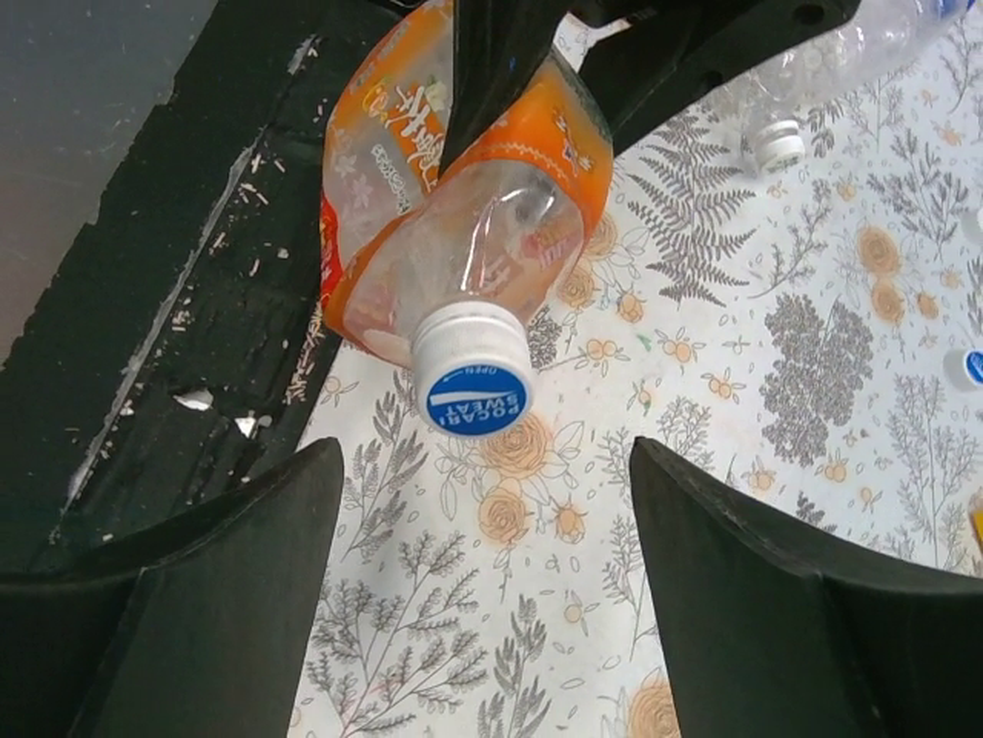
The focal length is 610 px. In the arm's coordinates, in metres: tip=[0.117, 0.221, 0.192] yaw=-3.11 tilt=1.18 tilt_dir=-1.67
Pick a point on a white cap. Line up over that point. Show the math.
White cap: pixel (472, 365)
Where the gripper would land: (394, 506)
Error right in the picture ≈ -0.007 m, after correcting for the viewing angle (in raw pixels, the point is right of the landing spot)
Error up in the picture ≈ 0.018 m
Picture right, in the arm's axes = (cos(yaw), sin(yaw)) = (cos(-3.11), sin(-3.11)) = (-1.000, -0.032)
Picture up, in the arm's axes = (-sin(yaw), cos(yaw)) = (0.032, -1.000)
Move = error right · picture right + error up · picture up = -0.007 · (-1.000, -0.032) + 0.018 · (0.032, -1.000) = (0.008, -0.018) m
Goal = tip + move = (0.117, 0.221) + (0.008, -0.018) = (0.125, 0.203) m
Distance to move = √(0.008² + (-0.018)²) = 0.01970 m
Already lined up (within 0.02 m)? 0.01970 < 0.02, so yes
